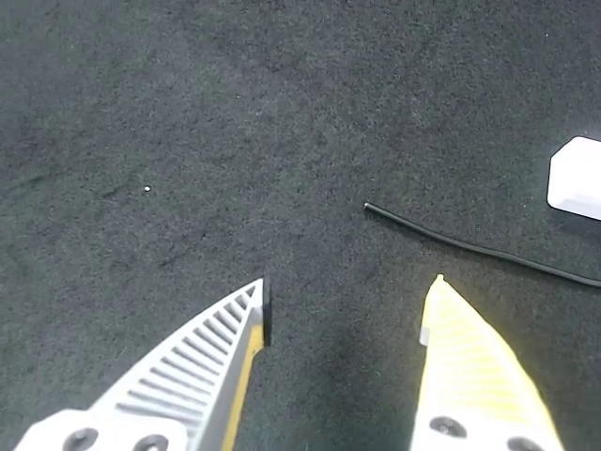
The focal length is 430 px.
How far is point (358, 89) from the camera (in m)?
0.214
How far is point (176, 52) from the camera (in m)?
0.213
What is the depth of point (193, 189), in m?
0.189
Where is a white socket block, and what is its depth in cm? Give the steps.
Location: (575, 178)
Edges: (574, 138), (574, 212)
Span in pixels = 212 - 138 = 74 px
Physical span ≈ 3.3 cm
Depth = focal length · physical span / span in pixels = 430 · 3.3 / 74 = 19.2 cm
